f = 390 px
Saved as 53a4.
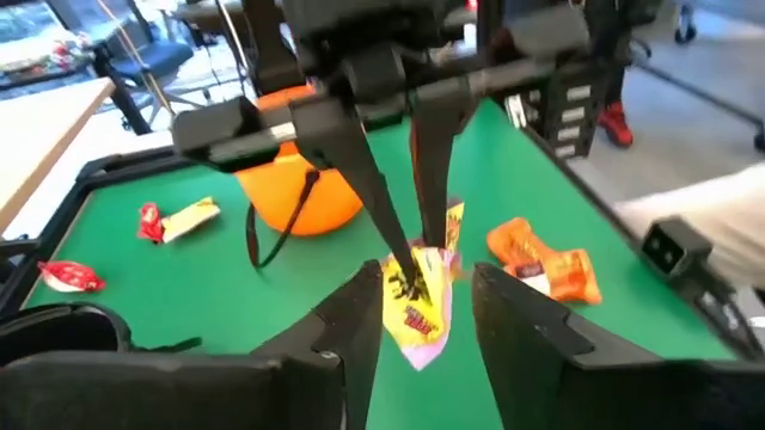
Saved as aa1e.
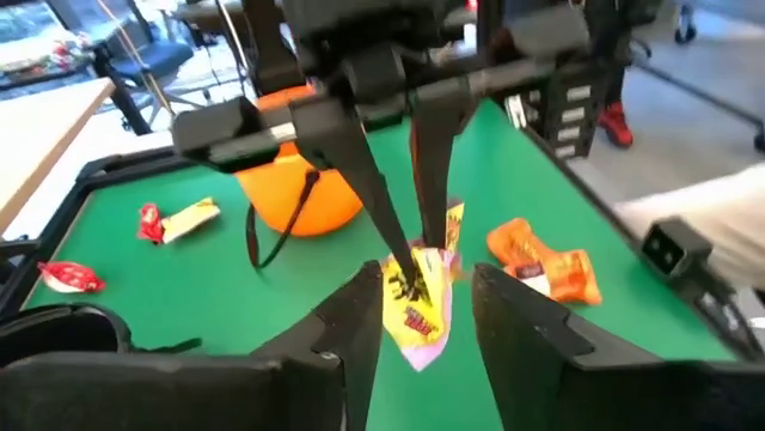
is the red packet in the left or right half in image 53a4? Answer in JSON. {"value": "left"}
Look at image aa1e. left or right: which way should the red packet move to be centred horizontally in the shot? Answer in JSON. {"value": "right"}
